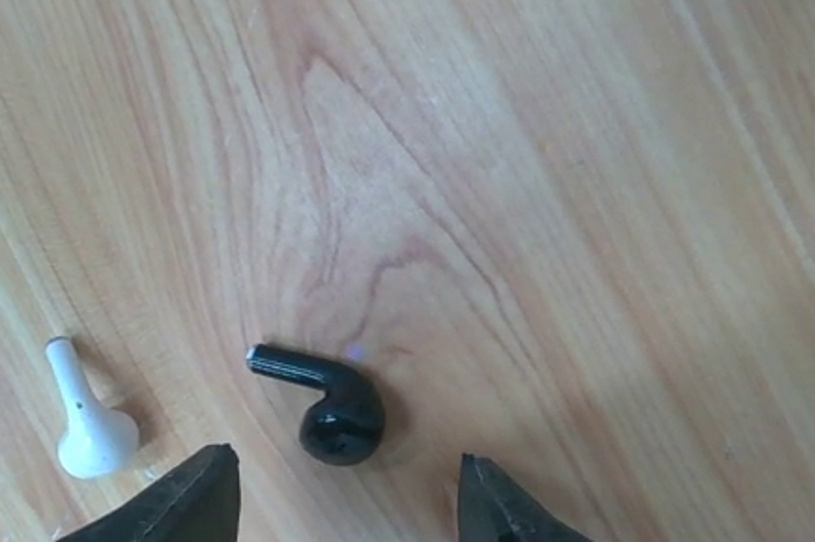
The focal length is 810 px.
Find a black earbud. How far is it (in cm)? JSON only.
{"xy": [331, 412], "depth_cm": 14.9}
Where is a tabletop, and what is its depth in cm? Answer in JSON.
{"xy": [716, 303], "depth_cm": 13.2}
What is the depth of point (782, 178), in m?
0.12
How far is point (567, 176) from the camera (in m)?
0.14
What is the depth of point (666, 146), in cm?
13.0
